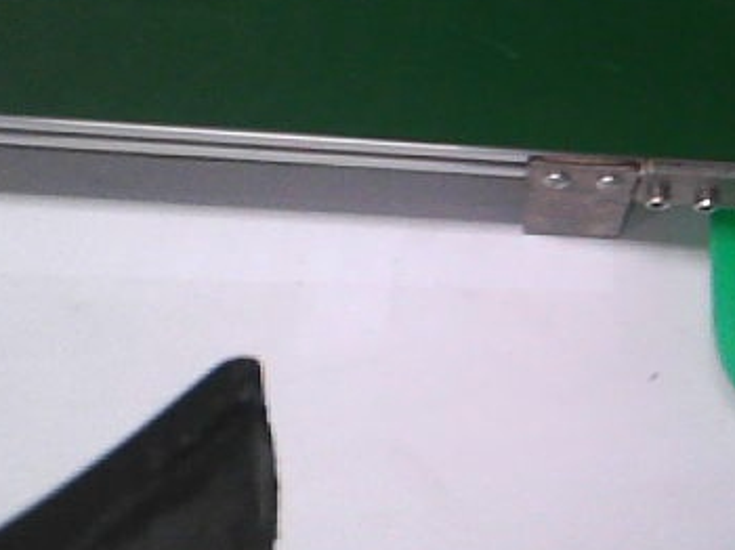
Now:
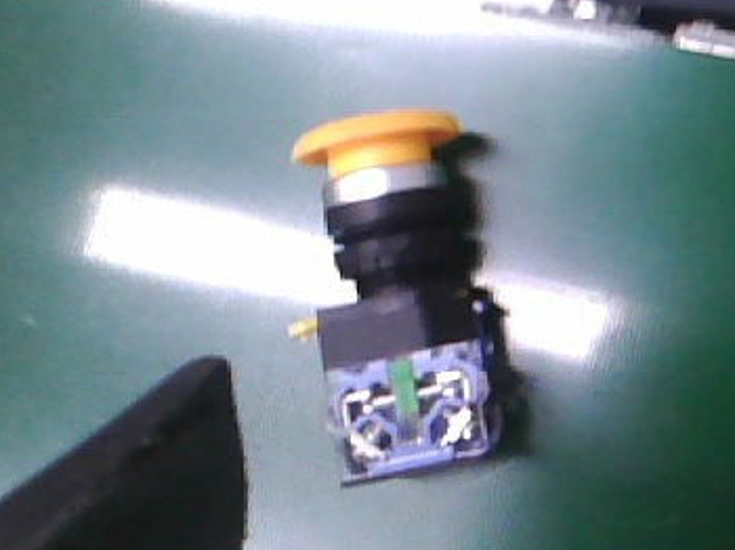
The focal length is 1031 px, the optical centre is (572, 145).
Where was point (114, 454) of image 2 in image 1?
on the gripper
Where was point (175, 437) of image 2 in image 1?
on the gripper
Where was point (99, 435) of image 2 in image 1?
on the gripper
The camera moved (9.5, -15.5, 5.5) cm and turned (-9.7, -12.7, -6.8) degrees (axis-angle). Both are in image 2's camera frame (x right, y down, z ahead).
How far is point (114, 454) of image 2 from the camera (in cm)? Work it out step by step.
In image 1: it moves with the camera, so can't triangulate
Depth by eye ≈ 9.0 cm
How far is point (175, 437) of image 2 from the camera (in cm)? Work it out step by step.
In image 1: it moves with the camera, so can't triangulate
Depth by eye ≈ 9.6 cm
